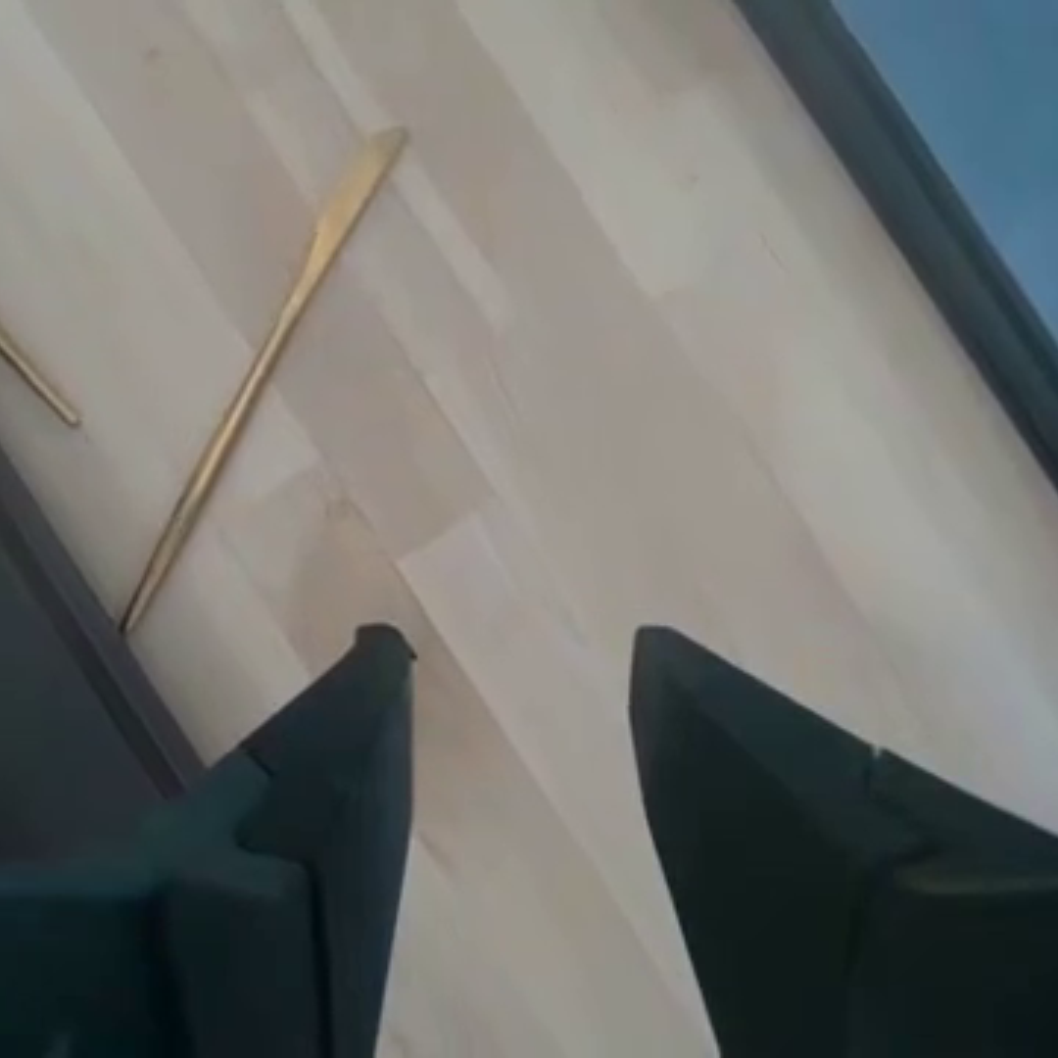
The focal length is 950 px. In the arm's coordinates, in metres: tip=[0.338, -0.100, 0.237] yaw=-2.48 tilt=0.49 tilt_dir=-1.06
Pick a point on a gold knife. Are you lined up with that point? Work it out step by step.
Gold knife: at (263, 371)
Where the gripper would land: (392, 658)
Offset right in the picture ≈ -0.049 m
Offset up in the picture ≈ 0.104 m
Picture right, in the arm's axes = (cos(yaw), sin(yaw)) = (cos(-2.48), sin(-2.48)) = (-0.789, -0.614)
Picture up, in the arm's axes = (-sin(yaw), cos(yaw)) = (0.614, -0.789)
Move = offset right × picture right + offset up × picture up = -0.049 × (-0.789, -0.614) + 0.104 × (0.614, -0.789) = (0.103, -0.052) m
Goal = tip + move = (0.338, -0.100) + (0.103, -0.052) = (0.441, -0.152) m
Length of the move = √(0.103² + (-0.052)²) = 0.115 m
Lined up (within 0.02 m)? 0.115 ≥ 0.02, so no
